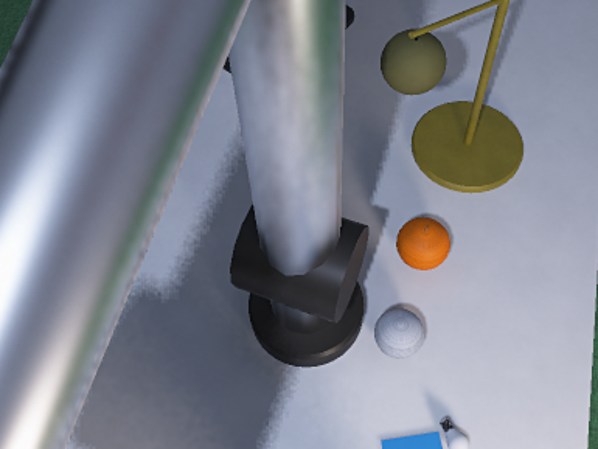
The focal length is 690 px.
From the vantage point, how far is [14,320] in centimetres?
23.2

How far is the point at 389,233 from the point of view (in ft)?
2.944

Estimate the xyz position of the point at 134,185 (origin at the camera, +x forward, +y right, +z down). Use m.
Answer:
(0.251, -0.060, -0.014)

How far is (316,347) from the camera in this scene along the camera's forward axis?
0.790 m

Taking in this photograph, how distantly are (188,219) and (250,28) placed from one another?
0.541m

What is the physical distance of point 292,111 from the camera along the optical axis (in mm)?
462

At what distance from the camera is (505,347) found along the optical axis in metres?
0.816

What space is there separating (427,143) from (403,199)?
91mm

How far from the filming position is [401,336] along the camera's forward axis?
77.2 centimetres

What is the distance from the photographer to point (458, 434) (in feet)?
2.459

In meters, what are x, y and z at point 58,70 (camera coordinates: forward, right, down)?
(0.240, -0.085, -0.054)

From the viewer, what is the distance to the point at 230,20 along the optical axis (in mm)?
275

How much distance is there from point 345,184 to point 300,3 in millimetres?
559

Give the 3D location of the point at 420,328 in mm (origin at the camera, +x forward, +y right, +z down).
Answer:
(783, 136, 116)

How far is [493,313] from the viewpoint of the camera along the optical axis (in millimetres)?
837
